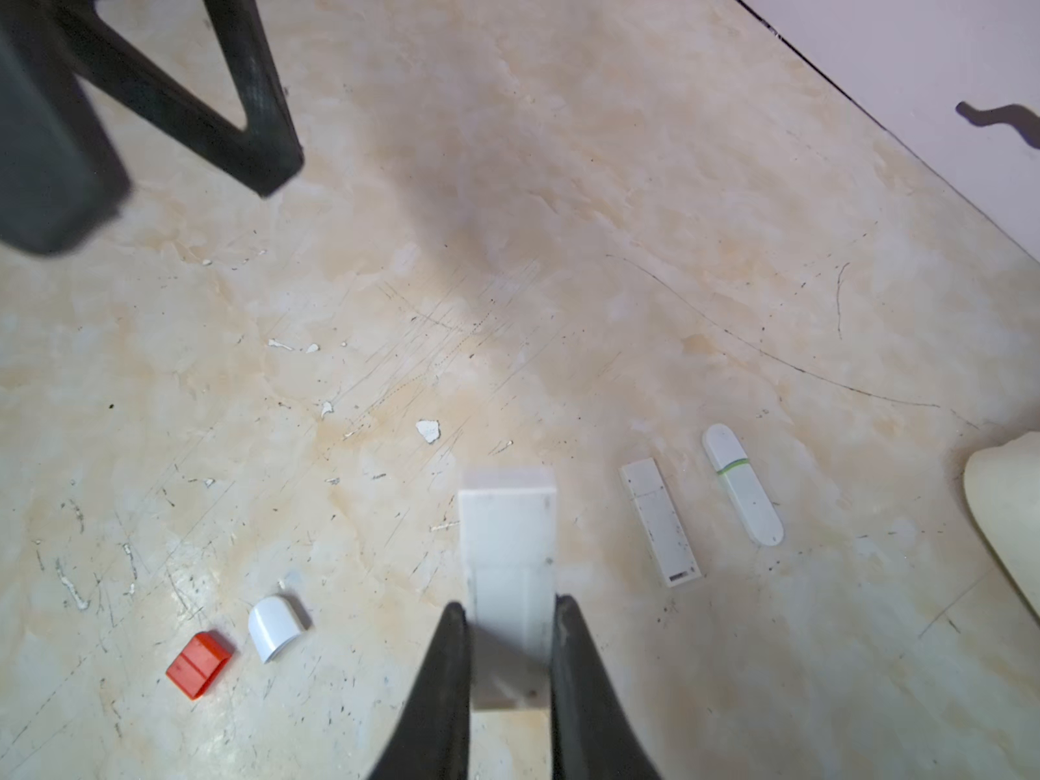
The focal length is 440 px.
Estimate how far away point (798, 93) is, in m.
0.376
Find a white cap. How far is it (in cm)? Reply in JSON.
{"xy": [276, 624], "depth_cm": 18.7}
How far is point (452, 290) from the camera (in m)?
0.268
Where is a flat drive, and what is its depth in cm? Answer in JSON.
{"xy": [662, 530], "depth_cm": 21.5}
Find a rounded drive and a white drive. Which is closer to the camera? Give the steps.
Rounded drive: at (743, 483), depth ≈ 22.9 cm
White drive: at (508, 521), depth ≈ 8.5 cm
Depths: 8.5 < 22.9
Closer: white drive
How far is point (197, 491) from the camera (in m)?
0.211
